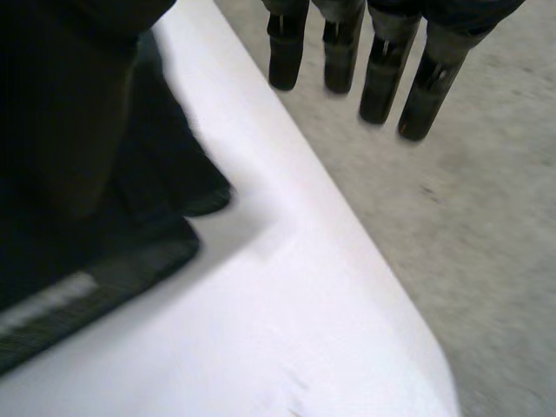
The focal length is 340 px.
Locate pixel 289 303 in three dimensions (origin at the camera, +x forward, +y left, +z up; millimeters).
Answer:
(221, -9, -63)

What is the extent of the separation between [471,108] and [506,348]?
1.166 feet

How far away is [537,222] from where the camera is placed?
45.6 cm

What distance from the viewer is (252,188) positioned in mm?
268

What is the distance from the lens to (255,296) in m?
0.20

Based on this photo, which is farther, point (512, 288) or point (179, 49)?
point (512, 288)

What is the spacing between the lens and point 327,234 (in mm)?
362

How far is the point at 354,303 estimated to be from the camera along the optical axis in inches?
12.30

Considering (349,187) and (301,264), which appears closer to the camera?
(301,264)

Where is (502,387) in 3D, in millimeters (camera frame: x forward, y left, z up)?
(516, -346, -277)

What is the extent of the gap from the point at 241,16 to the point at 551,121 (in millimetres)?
455

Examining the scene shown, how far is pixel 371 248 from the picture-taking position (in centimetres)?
50.4

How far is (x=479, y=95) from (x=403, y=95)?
96 mm

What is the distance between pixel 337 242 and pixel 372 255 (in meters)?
0.12

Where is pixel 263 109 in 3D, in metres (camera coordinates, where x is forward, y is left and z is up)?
(0.421, 0.014, 0.118)

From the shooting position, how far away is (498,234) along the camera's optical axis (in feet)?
1.56

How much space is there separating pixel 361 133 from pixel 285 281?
34.0 centimetres

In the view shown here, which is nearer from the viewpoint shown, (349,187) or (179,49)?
(179,49)

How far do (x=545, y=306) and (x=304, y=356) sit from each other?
0.45 meters

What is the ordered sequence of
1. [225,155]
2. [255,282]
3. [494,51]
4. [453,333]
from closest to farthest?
[255,282]
[225,155]
[494,51]
[453,333]

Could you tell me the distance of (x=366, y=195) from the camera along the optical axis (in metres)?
0.52

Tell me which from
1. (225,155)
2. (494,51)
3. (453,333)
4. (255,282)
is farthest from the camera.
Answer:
(453,333)

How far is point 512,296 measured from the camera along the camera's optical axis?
0.48 metres
